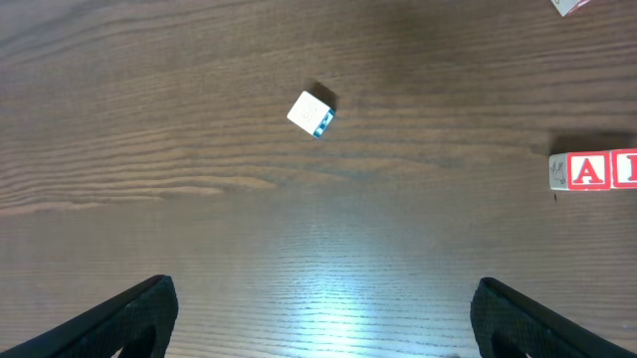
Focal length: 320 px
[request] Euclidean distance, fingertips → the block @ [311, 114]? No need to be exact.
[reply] The block @ [311, 114] sits 222 mm from the gripper's fingertips.
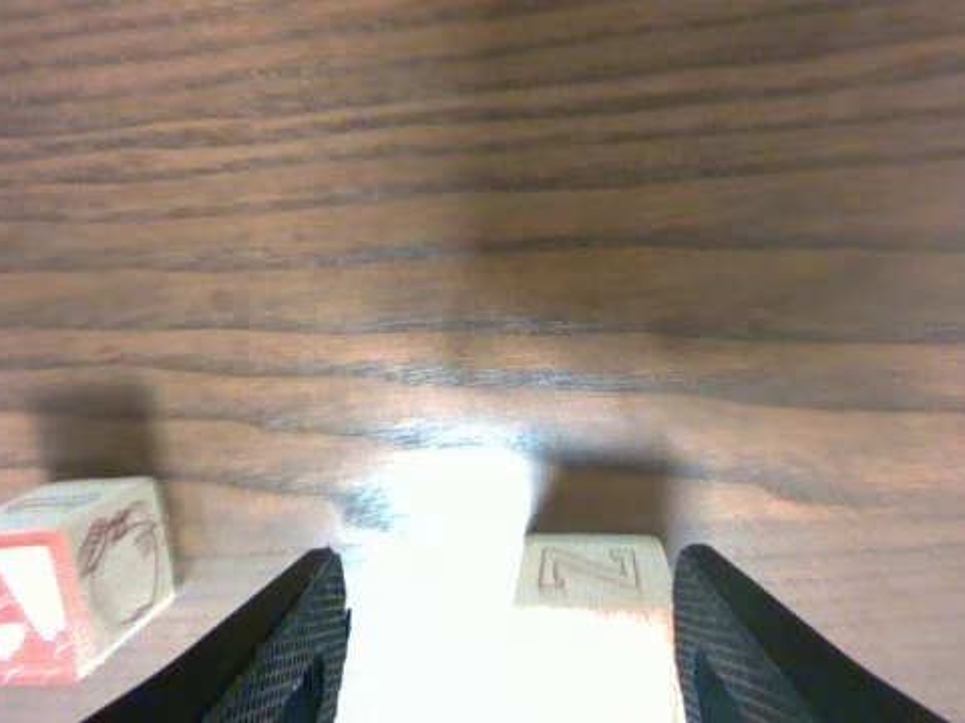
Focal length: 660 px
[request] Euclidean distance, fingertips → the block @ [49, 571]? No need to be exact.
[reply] The block @ [49, 571] sits 88 mm from the gripper's fingertips.
